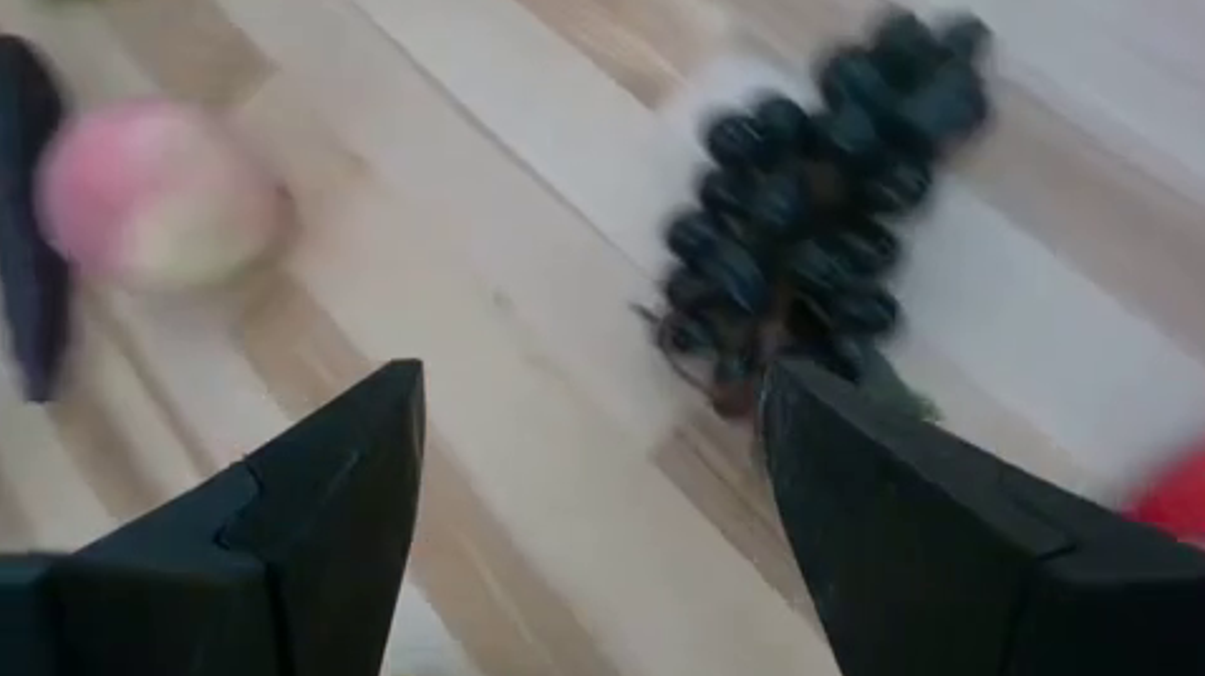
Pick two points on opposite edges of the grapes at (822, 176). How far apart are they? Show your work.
True span ≈ 12.6 cm
Edge pixels: (721, 412), (893, 13)
Span in pixels = √((893 - 721)² + (412 - 13)²) = 434 px
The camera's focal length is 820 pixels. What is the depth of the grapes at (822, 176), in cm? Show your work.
Depth = focal length · true span / span in pixels = 820 · 12.6 / 434 = 23.8 cm
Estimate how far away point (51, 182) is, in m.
0.287
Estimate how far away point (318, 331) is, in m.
0.320
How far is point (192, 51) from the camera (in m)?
0.372
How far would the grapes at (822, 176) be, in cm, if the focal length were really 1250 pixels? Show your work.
Depth = focal length · true span / span in pixels = 1250 · 12.6 / 434 = 36.3 cm
